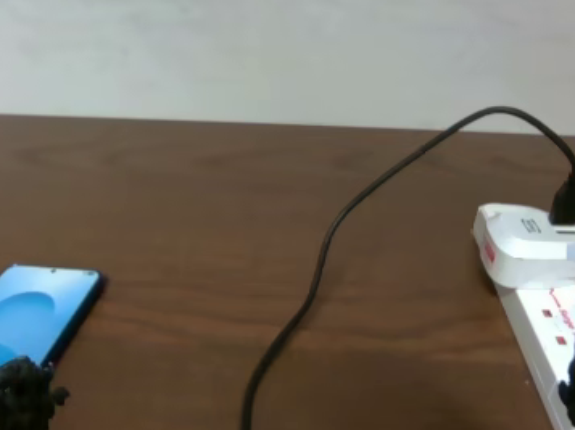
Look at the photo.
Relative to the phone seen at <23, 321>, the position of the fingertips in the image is lower.
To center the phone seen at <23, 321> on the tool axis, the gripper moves 7 inches to the left and 5 inches down.
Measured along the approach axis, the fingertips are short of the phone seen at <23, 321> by 8 inches.
